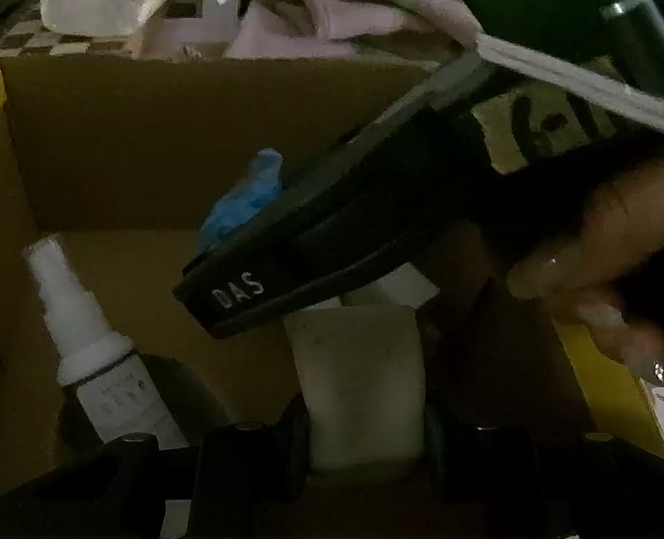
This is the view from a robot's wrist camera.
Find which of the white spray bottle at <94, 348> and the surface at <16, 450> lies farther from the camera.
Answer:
surface at <16, 450>
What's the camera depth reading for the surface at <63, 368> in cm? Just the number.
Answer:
16.1
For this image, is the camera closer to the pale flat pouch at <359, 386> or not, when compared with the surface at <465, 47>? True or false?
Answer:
True.
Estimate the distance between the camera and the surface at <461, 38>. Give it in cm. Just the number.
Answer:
45.6
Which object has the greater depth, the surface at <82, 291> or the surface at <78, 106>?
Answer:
surface at <78, 106>
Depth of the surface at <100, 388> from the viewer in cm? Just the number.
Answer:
16.1
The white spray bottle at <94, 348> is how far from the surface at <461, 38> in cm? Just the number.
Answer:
43.7
